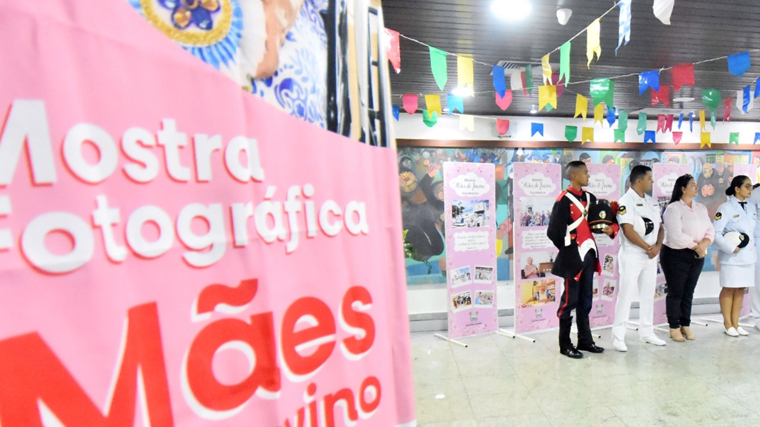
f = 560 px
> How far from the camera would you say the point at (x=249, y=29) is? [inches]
Roughly 60.0 in.
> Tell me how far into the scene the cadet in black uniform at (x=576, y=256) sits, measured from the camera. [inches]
Roughly 192.5 in.
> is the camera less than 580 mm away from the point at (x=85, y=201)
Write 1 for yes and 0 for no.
0
